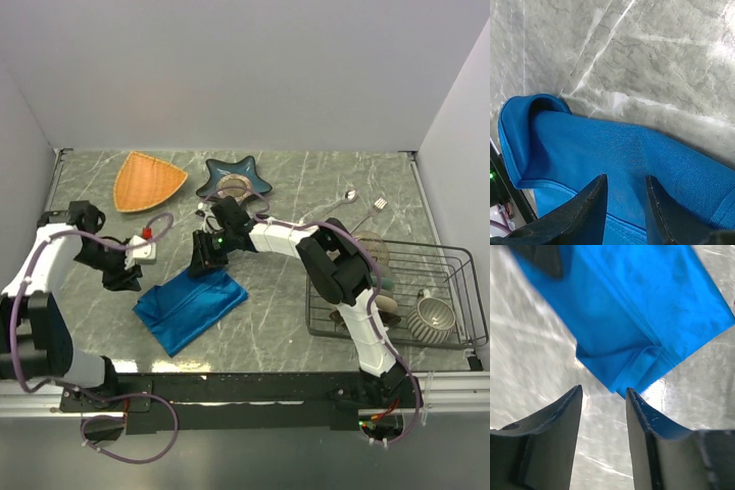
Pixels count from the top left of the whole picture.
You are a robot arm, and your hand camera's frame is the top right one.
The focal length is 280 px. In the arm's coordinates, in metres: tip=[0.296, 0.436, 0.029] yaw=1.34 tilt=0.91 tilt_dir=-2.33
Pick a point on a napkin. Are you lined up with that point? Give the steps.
Napkin: at (637, 150)
Spot straight below the gripper: (636, 177)
Gap right in the picture ≈ 0.001 m
Gap up in the picture ≈ 0.017 m
Picture right, in the arm's axes = (cos(yaw), sin(yaw)) = (cos(1.34), sin(1.34)) = (0.229, 0.973)
Picture up, in the arm's axes = (-sin(yaw), cos(yaw)) = (-0.973, 0.229)
Move = gap right × picture right + gap up × picture up = 0.001 × (0.229, 0.973) + 0.017 × (-0.973, 0.229) = (-0.016, 0.005) m
New position = tip + move = (0.296, 0.436) + (-0.016, 0.005) = (0.280, 0.441) m
Distance to move = √((-0.016)² + 0.005²) = 0.017 m
Lined up (within 0.02 m)? 0.017 < 0.02, so yes
